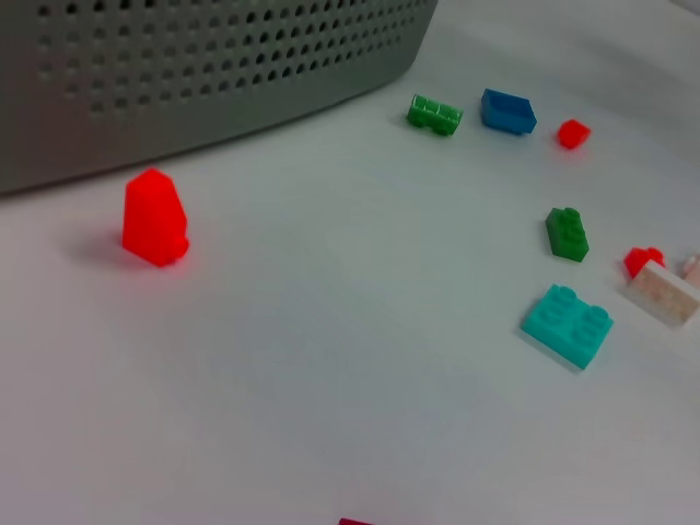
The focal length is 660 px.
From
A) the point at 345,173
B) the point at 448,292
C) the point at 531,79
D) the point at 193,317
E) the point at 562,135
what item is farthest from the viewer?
the point at 531,79

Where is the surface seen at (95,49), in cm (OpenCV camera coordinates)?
(-9.2, -8.1, 25.0)

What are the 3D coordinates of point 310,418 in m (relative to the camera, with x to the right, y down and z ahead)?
(-0.012, 0.053, 0.234)

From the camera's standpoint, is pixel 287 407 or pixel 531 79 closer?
pixel 287 407

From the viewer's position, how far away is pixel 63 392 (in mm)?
218

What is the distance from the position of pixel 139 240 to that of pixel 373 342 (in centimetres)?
10.2

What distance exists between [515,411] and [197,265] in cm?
14.1

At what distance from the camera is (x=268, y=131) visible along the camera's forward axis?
366 mm

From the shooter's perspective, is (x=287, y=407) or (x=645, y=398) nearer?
(x=287, y=407)

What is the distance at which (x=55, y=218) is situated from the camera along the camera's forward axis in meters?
0.27

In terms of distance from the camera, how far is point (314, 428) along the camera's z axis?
23.2cm

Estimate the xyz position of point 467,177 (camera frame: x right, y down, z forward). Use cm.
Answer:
(7.2, -5.2, 38.6)

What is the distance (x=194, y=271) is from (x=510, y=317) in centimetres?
14.2

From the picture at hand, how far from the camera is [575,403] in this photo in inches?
10.81

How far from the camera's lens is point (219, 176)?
32.4cm

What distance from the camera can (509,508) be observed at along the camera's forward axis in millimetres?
229

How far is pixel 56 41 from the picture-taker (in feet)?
0.78

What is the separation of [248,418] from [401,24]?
0.27 meters

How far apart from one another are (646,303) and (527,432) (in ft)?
0.41

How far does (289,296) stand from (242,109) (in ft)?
0.35

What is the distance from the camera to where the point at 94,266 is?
0.26 metres

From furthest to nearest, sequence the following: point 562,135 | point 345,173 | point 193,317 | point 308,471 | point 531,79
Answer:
point 531,79 → point 562,135 → point 345,173 → point 193,317 → point 308,471
